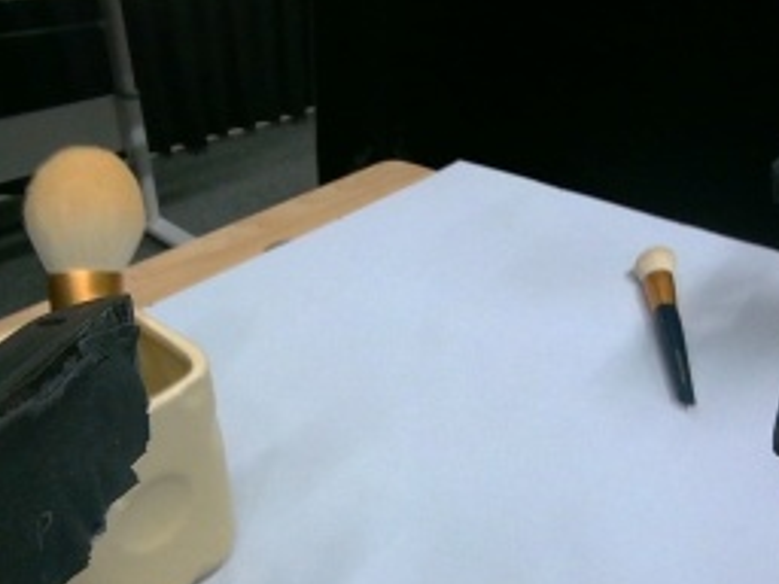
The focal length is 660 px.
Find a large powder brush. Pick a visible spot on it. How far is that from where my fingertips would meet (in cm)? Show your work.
Where the fingertips would meet: pixel (458, 339), depth ~ 11.2 cm
Large powder brush: pixel (83, 205), depth ~ 25.3 cm
Ahead = object depth - fingertip depth = 25.3 - 11.2 = 14.1 cm
Right of the fingertips ~ -13.1 cm
Down from the fingertips ~ -4.3 cm
Distance = sqrt(ahead**2 + right**2 + down**2) = sqrt(14.1**2 + (-13.1)**2 + (-4.3)**2) = 19.7 cm
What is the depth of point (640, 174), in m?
1.051
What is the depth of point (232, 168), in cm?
234.8
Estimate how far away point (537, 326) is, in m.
0.467
